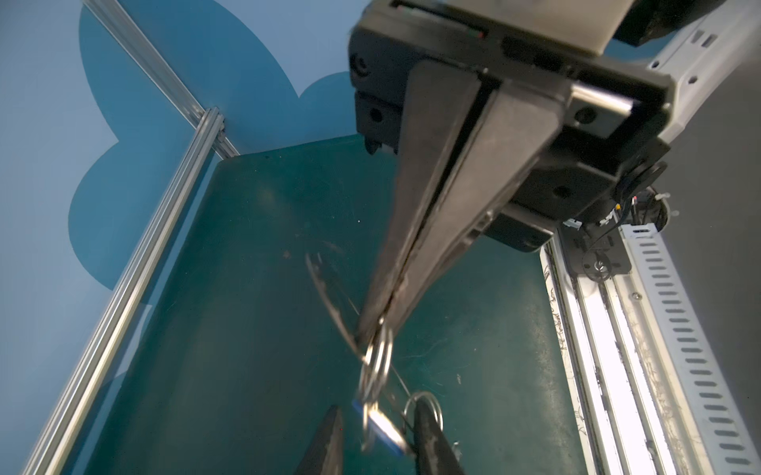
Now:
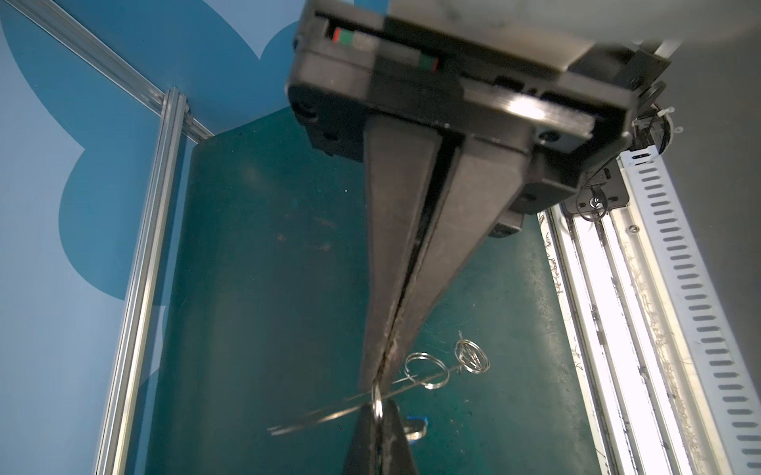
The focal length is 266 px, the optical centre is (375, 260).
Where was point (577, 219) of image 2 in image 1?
[581, 278]
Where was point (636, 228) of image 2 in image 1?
[639, 296]
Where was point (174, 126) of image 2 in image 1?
[206, 140]
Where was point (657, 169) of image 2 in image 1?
[657, 244]
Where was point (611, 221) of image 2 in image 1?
[614, 286]
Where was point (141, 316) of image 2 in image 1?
[124, 312]
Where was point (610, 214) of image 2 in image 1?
[613, 279]
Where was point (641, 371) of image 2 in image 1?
[648, 445]
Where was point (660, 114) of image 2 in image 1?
[657, 198]
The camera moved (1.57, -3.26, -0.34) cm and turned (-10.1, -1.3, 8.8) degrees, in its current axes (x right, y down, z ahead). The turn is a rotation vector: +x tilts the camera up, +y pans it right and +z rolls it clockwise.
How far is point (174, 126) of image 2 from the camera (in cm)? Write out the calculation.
Match in image 1: (206, 140)
Lens distortion: small, but non-square pixels can throw off triangulation
Depth by eye ≈ 58.6 cm
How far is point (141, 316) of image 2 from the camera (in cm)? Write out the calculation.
Match in image 1: (124, 312)
Lens distortion: small
Corrected for the turn = (124, 312) rotated by (10.1, 1.3, -8.8) degrees = (149, 299)
Parallax in y = 299 - 316 = -17 px
Pixels from centre = 299 - 260 = 39 px
Depth = (focal length × move down - pixels from centre × move ahead) / parallax = (266 × (-3.26) - 39 × (-0.34)) / (-17) = (-867.16 - (-13.26)) / (-17) = -853.9 / (-17) = 50.2 cm
